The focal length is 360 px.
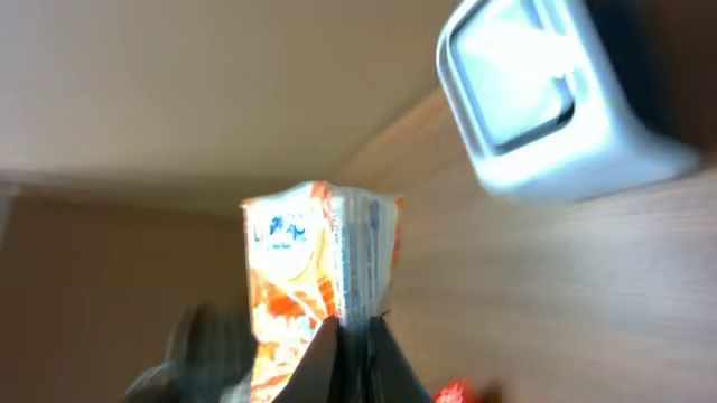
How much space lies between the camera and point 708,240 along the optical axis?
0.169 metres

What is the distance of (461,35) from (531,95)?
63mm

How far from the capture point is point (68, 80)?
1.308 ft

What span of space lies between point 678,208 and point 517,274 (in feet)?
0.388

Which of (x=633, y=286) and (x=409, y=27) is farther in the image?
(x=409, y=27)

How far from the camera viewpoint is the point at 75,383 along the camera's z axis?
2.477ft

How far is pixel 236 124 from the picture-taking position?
0.517m

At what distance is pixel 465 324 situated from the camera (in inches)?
13.11

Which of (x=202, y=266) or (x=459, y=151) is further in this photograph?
(x=202, y=266)

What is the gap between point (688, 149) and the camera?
0.588ft

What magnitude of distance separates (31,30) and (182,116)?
7.35 inches

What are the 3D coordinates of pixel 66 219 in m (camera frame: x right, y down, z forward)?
(-0.658, 0.045, 0.821)

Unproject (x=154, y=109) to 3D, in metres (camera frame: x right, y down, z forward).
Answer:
(-0.263, -0.119, 0.472)

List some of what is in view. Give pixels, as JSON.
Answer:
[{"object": "scanner window", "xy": [521, 78]}]

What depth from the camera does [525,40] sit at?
18.0 centimetres

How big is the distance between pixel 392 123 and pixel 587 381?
377 mm

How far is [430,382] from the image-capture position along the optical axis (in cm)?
38.0

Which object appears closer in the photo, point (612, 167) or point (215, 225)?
point (612, 167)
